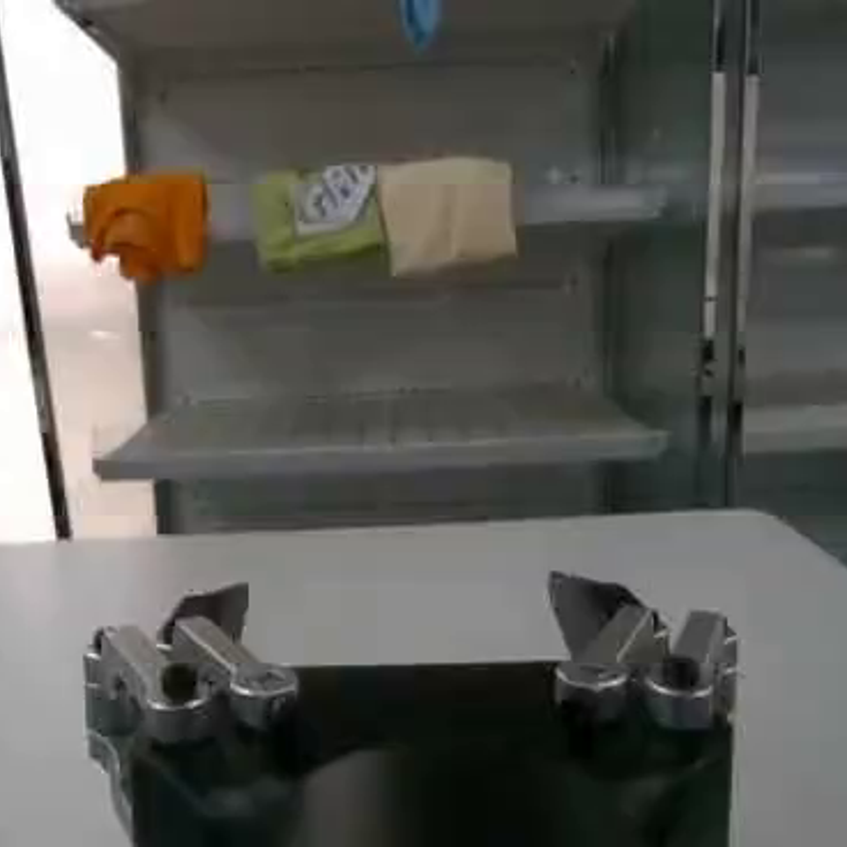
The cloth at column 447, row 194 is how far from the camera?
112.1cm, roughly.

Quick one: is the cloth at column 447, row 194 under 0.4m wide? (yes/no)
Yes.

